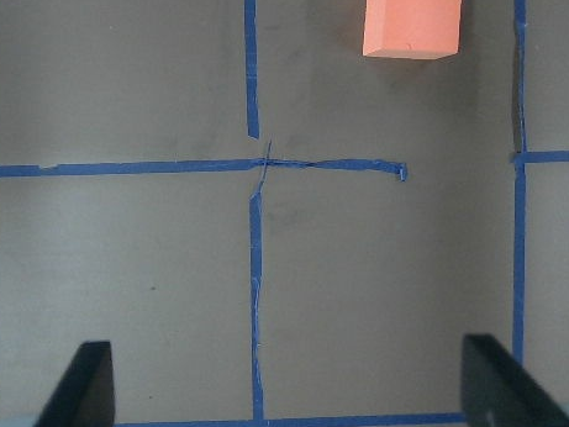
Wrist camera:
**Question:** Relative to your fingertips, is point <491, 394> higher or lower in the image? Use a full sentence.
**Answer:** Point <491, 394> is lower in the image.

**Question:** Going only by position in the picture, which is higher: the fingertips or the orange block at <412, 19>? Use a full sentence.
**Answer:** In the picture, the orange block at <412, 19> appears higher than the fingertips.

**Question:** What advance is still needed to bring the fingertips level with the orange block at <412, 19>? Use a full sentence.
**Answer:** Along the tool axis, the orange block at <412, 19> sits beyond the tool tip by 29.5 centimeters.

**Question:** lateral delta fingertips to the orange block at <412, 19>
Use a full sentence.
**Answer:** In the left-right direction, the orange block at <412, 19> is displaced from the claw by 11.7 centimeters right.

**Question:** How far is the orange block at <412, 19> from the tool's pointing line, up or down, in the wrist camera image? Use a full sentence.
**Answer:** Looking through the wrist camera, the vertical separation between the gripper's forward line and the orange block at <412, 19> is 12.5 centimeters up.

